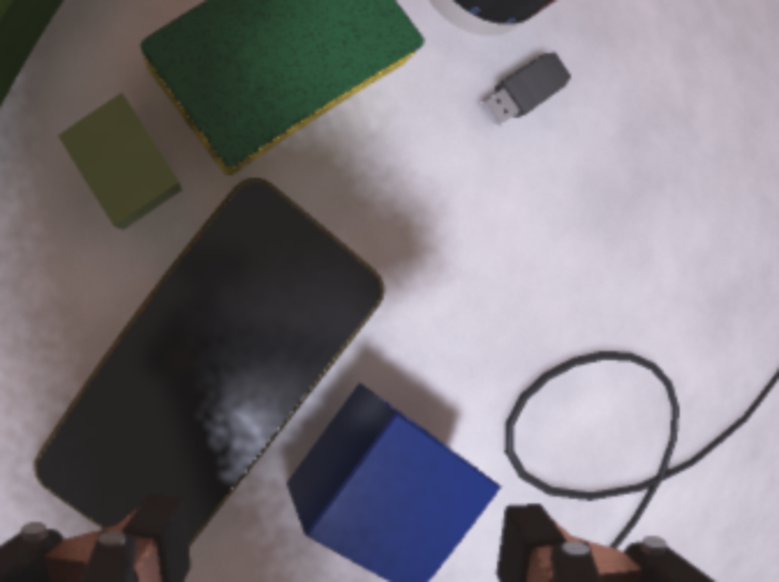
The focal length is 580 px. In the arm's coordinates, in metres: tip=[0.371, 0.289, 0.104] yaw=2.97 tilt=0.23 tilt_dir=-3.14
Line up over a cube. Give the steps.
Cube: pixel (387, 493)
Where the gripper would land: (279, 407)
Gap right in the picture ≈ 0.031 m
Gap up in the picture ≈ -0.020 m
Picture right, in the arm's axes = (cos(yaw), sin(yaw)) = (cos(2.97), sin(2.97)) = (-0.985, 0.171)
Picture up, in the arm's axes = (-sin(yaw), cos(yaw)) = (-0.171, -0.985)
Move = gap right * picture right + gap up * picture up = 0.031 * (-0.985, 0.171) + (-0.020) * (-0.171, -0.985) = (-0.027, 0.025) m
Goal = tip + move = (0.371, 0.289) + (-0.027, 0.025) = (0.344, 0.314) m
Distance to move = sqrt((-0.027)^2 + 0.025^2) = 0.037 m
Lined up to begin with (within 0.02 m)? 0.037 >= 0.02, so no
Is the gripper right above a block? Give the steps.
Block: pixel (121, 162)
Where the gripper would land: (279, 407)
Gap right in the picture ≈ -0.057 m
Gap up in the picture ≈ 0.089 m
Picture right, in the arm's axes = (cos(yaw), sin(yaw)) = (cos(2.97), sin(2.97)) = (-0.985, 0.171)
Picture up, in the arm's axes = (-sin(yaw), cos(yaw)) = (-0.171, -0.985)
Move = gap right * picture right + gap up * picture up = -0.057 * (-0.985, 0.171) + 0.089 * (-0.171, -0.985) = (0.041, -0.097) m
Goal = tip + move = (0.371, 0.289) + (0.041, -0.097) = (0.412, 0.192) m
Distance to move = sqrt(0.041^2 + (-0.097)^2) = 0.105 m
Lined up (within 0.02 m)? 0.105 >= 0.02, so no
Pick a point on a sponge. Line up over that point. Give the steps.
Sponge: pixel (280, 49)
Where the gripper would land: (279, 407)
Gap right in the picture ≈ -0.004 m
Gap up in the picture ≈ 0.129 m
Picture right, in the arm's axes = (cos(yaw), sin(yaw)) = (cos(2.97), sin(2.97)) = (-0.985, 0.171)
Picture up, in the arm's axes = (-sin(yaw), cos(yaw)) = (-0.171, -0.985)
Move = gap right * picture right + gap up * picture up = -0.004 * (-0.985, 0.171) + 0.129 * (-0.171, -0.985) = (-0.018, -0.128) m
Goal = tip + move = (0.371, 0.289) + (-0.018, -0.128) = (0.353, 0.161) m
Distance to move = sqrt((-0.018)^2 + (-0.128)^2) = 0.129 m
Lined up to begin with (within 0.02 m)? 0.129 >= 0.02, so no
